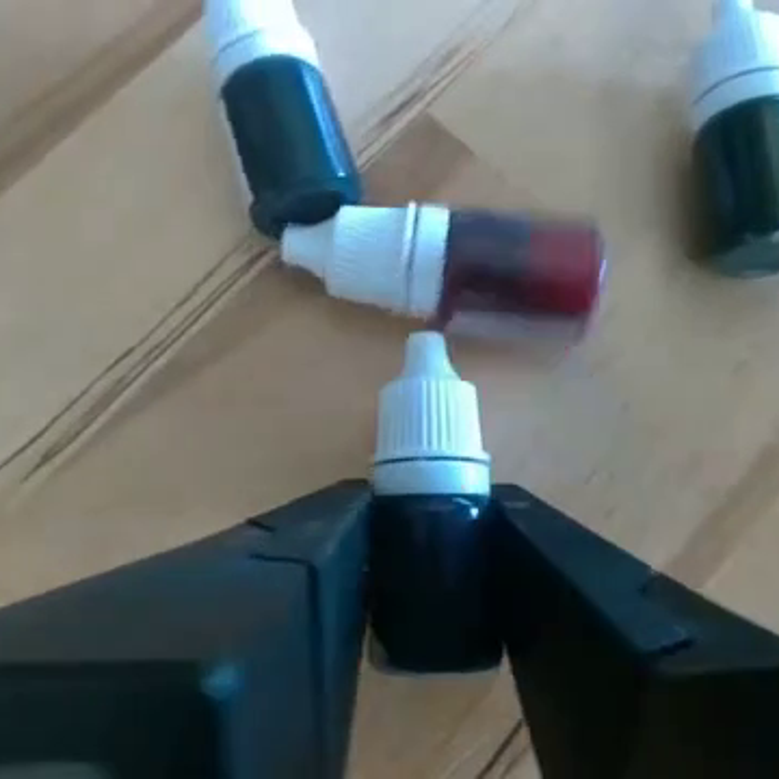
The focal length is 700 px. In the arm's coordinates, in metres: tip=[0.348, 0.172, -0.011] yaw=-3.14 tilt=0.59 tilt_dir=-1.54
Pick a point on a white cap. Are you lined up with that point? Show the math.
White cap: pixel (431, 429)
Going straight down, the gripper lands at: (439, 508)
Gap right in the picture ≈ -0.002 m
Gap up in the picture ≈ 0.009 m
Picture right, in the arm's axes = (cos(yaw), sin(yaw)) = (cos(-3.14), sin(-3.14)) = (-1.000, -0.002)
Picture up, in the arm's axes = (-sin(yaw), cos(yaw)) = (0.002, -1.000)
Move = gap right × picture right + gap up × picture up = -0.002 × (-1.000, -0.002) + 0.009 × (0.002, -1.000) = (0.002, -0.009) m
New position = tip + move = (0.348, 0.172) + (0.002, -0.009) = (0.350, 0.163) m
Distance to move = √(0.002² + (-0.009)²) = 0.009 m
Lined up (within 0.02 m)? 0.009 < 0.02, so yes
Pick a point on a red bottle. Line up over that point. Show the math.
Red bottle: pixel (498, 265)
Going straight down, the gripper lands at: (439, 508)
Gap right in the picture ≈ 0.008 m
Gap up in the picture ≈ 0.034 m
Picture right, in the arm's axes = (cos(yaw), sin(yaw)) = (cos(-3.14), sin(-3.14)) = (-1.000, -0.002)
Picture up, in the arm's axes = (-sin(yaw), cos(yaw)) = (0.002, -1.000)
Move = gap right × picture right + gap up × picture up = 0.008 × (-1.000, -0.002) + 0.034 × (0.002, -1.000) = (-0.008, -0.034) m
New position = tip + move = (0.348, 0.172) + (-0.008, -0.034) = (0.340, 0.138) m
Distance to move = √((-0.008)² + (-0.034)²) = 0.035 m
Lined up already (within 0.02 m)? 0.035 ≥ 0.02, so no
